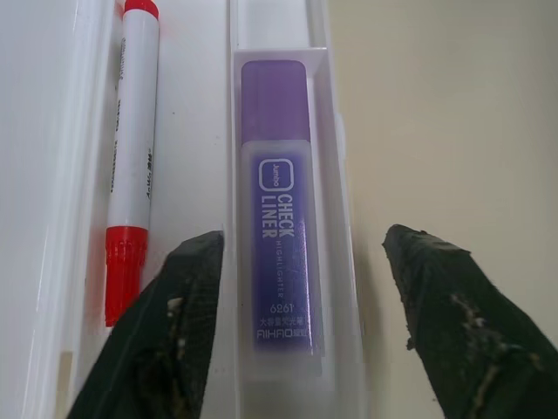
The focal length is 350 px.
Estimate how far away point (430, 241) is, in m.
0.087
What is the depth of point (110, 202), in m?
0.128
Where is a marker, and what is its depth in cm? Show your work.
Pixel: (132, 159)
Edges: (113, 162), (151, 165)
Size in the image = sqrt((151 - 113)**2 + (165 - 162)**2) = 38 px
Real size ~ 1.4 cm
Depth = focal length * real size / size in the image = 350 * 1.4 / 38 = 12.9 cm
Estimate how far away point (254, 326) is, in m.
0.107
